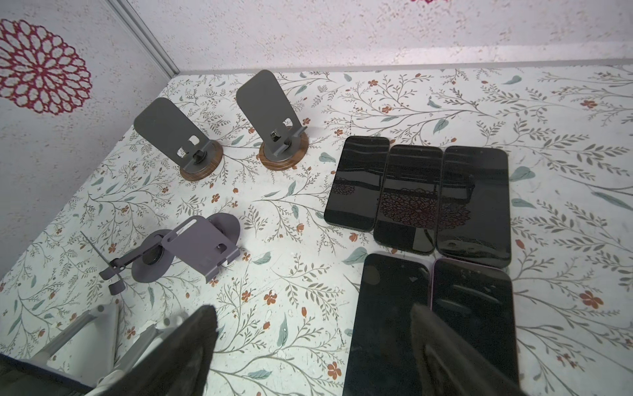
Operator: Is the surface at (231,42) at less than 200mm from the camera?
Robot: no
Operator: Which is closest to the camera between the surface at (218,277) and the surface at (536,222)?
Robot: the surface at (536,222)
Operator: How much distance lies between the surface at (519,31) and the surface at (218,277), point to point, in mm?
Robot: approximately 597mm
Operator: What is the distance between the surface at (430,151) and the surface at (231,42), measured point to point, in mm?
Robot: approximately 549mm
